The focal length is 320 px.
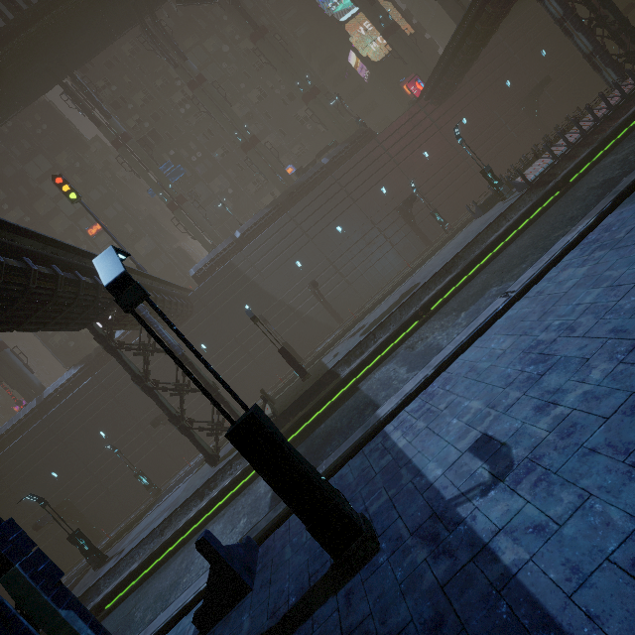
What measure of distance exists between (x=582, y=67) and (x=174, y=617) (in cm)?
5475

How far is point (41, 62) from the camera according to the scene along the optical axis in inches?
1208

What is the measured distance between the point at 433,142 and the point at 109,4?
34.6 meters

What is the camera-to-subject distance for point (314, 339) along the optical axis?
104 ft

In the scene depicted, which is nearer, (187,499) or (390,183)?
(187,499)

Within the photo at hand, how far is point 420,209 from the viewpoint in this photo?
1289 inches

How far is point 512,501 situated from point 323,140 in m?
48.1

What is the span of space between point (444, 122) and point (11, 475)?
5403 cm

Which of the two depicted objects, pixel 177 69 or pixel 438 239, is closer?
pixel 438 239

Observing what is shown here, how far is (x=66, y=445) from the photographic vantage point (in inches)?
1162

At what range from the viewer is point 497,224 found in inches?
699

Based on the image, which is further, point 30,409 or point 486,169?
point 30,409

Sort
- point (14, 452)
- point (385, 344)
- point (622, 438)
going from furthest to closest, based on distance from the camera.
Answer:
point (14, 452) > point (385, 344) > point (622, 438)

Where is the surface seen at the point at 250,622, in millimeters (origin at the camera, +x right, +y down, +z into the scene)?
(-1031, 4696, 4887)

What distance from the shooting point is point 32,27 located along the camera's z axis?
28.7 metres

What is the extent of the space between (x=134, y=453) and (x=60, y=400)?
341 inches

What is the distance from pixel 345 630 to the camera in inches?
142

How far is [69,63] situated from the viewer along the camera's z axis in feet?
106

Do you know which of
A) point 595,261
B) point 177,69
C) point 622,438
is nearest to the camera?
point 622,438

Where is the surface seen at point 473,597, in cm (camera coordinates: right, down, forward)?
(144, 259, 293)

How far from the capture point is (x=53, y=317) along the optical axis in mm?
13812

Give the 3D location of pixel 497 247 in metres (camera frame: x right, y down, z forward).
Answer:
(9.07, -3.52, 15.98)

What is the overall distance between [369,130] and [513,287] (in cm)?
3040
